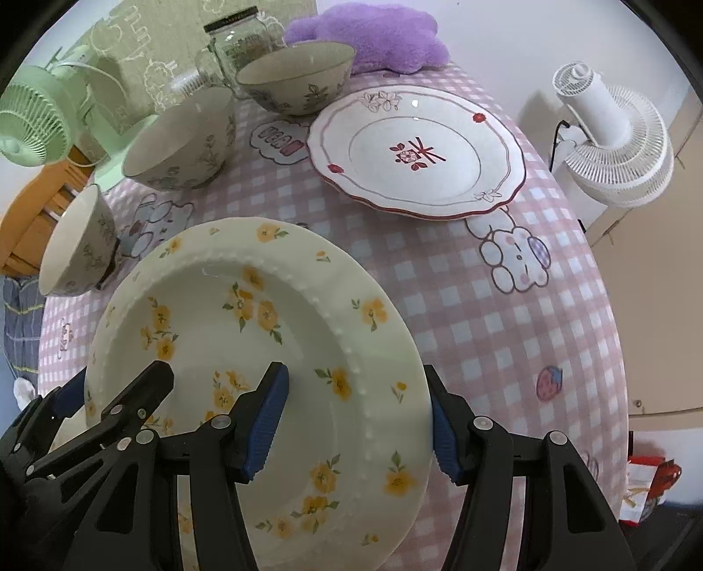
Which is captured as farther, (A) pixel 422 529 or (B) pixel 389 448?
(A) pixel 422 529

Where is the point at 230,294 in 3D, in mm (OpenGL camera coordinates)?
(-61, 3, -131)

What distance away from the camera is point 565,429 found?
126mm

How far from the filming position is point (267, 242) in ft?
0.40

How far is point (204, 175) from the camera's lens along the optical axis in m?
0.20

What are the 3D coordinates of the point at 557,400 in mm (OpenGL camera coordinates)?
(141, -67, -134)

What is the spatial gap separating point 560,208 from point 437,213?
5.68 inches

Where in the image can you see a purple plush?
[374,34]

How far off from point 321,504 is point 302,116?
0.34 metres

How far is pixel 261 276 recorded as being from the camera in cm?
12.0

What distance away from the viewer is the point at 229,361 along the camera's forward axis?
0.13 m

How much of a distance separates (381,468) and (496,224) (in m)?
0.18

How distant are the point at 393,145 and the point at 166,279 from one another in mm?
206

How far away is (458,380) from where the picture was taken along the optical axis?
0.486ft

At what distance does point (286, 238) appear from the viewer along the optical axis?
0.12 m

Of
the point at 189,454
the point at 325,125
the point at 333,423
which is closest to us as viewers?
the point at 189,454

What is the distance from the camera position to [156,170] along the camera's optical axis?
0.15 meters

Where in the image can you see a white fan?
[615, 145]

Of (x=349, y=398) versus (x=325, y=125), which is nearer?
(x=349, y=398)
